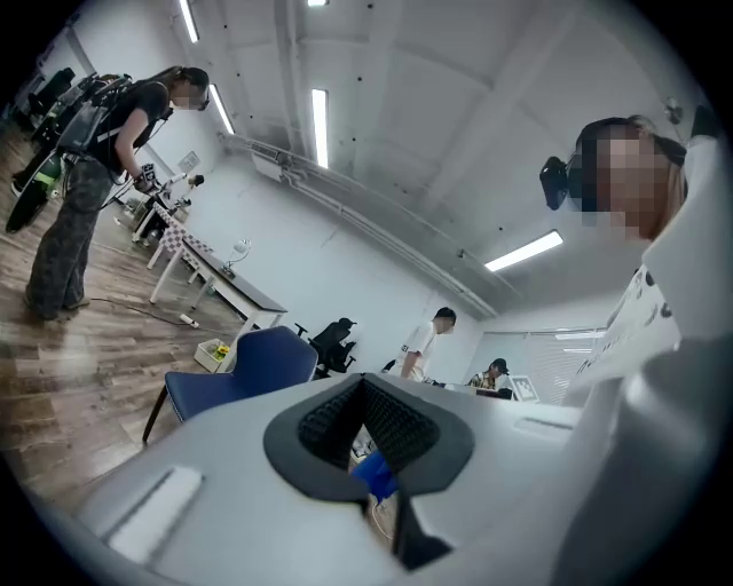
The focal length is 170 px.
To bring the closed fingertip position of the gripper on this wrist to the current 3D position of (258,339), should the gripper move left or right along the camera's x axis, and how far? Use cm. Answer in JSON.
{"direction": "left", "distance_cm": 55.4}

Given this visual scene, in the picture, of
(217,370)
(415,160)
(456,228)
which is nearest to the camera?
(217,370)

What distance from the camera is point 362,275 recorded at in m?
3.500

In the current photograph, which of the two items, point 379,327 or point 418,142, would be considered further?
point 379,327

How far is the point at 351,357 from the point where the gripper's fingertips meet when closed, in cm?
287.6

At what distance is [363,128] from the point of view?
231.5 cm

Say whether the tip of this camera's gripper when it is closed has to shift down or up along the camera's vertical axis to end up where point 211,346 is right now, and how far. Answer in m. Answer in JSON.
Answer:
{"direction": "down", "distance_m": 0.512}

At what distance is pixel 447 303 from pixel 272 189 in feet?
16.518

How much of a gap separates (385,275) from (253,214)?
10.996ft

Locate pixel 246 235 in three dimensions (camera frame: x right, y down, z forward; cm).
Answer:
(-256.6, -118.3, 333.5)

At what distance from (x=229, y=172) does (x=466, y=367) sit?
7902mm

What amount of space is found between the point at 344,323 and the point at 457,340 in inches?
99.47

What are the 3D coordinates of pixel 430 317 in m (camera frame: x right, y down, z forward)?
(1.442, 0.627, 3.483)

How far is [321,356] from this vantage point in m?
2.173

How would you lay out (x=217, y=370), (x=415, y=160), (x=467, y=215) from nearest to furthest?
(x=217, y=370)
(x=415, y=160)
(x=467, y=215)

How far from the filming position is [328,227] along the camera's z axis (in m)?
3.656

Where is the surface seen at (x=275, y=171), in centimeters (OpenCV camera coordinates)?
(-197.6, -268.1, 324.5)

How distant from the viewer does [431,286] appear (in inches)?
144.59

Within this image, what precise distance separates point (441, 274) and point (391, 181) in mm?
2146

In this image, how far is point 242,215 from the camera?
3.411 m

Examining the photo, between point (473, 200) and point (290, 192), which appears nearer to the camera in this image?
point (473, 200)

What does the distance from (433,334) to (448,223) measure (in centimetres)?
283.4

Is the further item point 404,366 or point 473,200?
point 473,200

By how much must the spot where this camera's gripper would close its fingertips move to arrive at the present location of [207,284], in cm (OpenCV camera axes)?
(-209.4, -10.4, 176.4)

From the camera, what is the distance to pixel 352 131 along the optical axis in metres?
2.408

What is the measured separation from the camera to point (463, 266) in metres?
3.624

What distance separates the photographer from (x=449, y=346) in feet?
10.913
